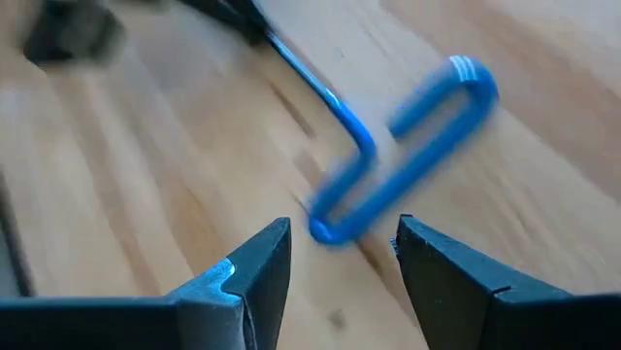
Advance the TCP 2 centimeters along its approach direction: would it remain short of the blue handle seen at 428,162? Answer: yes
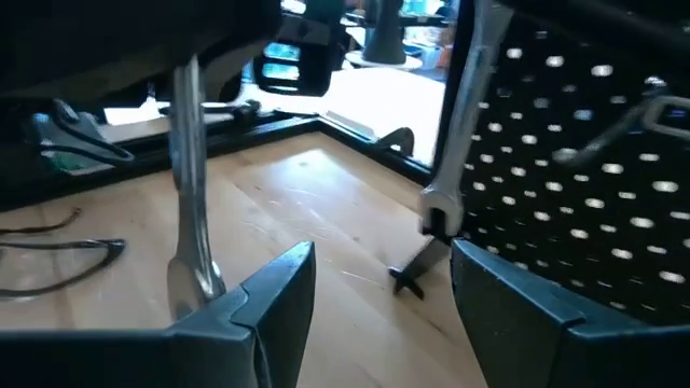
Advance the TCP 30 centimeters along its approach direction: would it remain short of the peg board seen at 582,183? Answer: no
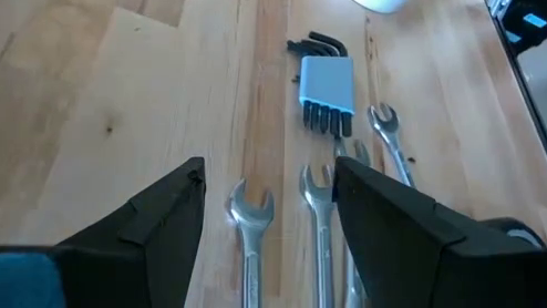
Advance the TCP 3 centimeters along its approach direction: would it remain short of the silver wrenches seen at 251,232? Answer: yes
